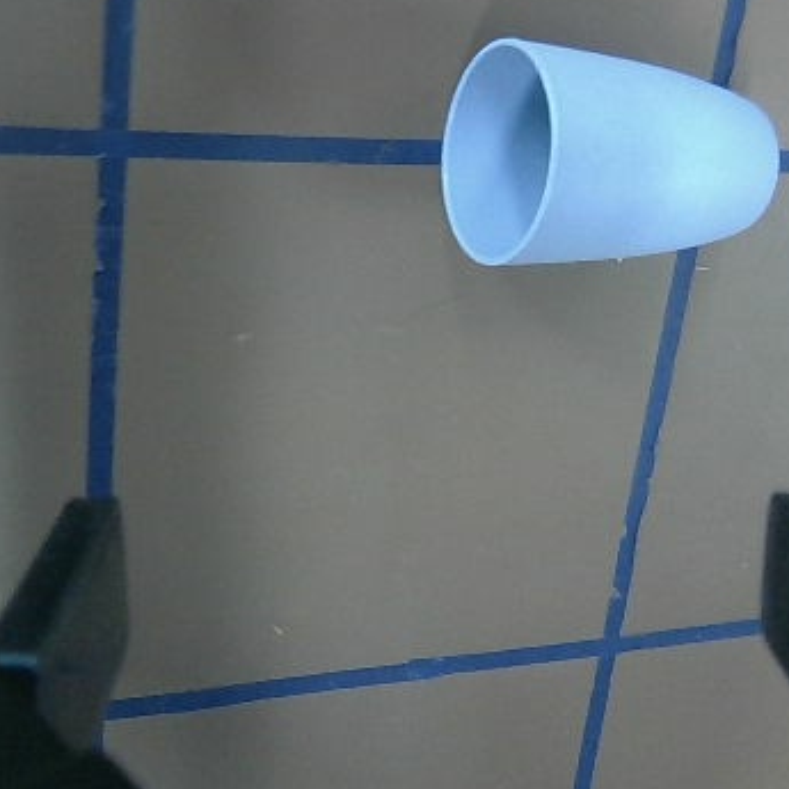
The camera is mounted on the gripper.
> Give me the range from the camera to the cup at <584, 156>. Give it in centimeters. Just the number.
34.2
> does the tool need to go right to center on the cup at <584, 156>
yep
> Which vertical way does the arm shift, in its camera's picture, to aim straight at the cup at <584, 156>?
up
